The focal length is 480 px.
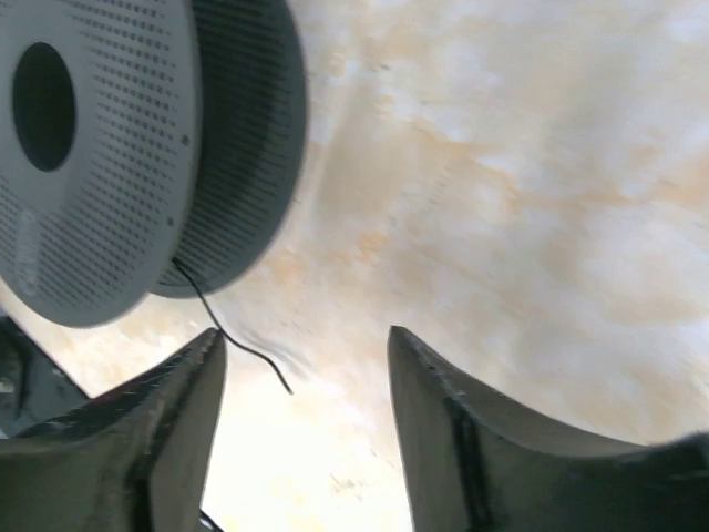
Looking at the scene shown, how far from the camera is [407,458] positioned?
122 mm

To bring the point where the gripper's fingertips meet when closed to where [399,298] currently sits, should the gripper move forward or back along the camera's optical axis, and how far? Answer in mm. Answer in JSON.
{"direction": "forward", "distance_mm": 56}

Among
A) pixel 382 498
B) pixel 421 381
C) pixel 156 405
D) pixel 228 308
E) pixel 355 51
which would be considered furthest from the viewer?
pixel 228 308

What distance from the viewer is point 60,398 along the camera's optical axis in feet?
1.164

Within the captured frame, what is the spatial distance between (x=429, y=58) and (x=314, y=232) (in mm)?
87

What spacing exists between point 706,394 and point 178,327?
24.5 cm

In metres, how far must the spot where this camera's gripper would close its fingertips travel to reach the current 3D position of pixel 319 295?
0.076

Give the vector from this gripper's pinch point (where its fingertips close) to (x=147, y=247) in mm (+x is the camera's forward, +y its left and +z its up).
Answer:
(28, 63, 28)

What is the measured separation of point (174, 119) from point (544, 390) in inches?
6.48

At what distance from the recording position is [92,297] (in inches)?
7.88

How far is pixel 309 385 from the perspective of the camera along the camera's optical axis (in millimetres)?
235

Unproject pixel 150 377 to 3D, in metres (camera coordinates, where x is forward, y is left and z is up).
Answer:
(0.097, 0.043, -0.023)

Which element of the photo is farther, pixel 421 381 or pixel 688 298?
pixel 688 298

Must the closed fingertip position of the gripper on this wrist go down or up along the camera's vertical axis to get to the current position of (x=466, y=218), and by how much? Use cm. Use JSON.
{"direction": "up", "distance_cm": 3.9}

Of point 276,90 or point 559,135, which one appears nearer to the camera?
point 559,135

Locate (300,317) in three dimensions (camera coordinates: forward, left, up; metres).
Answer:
(0.231, 0.027, -0.025)

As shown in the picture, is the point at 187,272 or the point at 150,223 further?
the point at 187,272

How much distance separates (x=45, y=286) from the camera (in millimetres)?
219

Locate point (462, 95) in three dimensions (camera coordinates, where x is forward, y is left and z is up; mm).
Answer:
(179, -39, 62)

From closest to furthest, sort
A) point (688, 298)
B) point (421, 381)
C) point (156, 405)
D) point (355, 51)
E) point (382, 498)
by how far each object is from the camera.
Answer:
1. point (156, 405)
2. point (421, 381)
3. point (688, 298)
4. point (355, 51)
5. point (382, 498)

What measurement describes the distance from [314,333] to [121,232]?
0.097 m

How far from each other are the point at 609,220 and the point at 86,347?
1.083 feet

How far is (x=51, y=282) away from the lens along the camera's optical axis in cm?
21.5

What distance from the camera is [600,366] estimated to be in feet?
0.563

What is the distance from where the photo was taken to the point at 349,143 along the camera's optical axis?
20.4 cm

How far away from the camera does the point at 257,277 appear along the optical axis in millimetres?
241

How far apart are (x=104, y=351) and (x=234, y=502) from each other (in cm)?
13.7
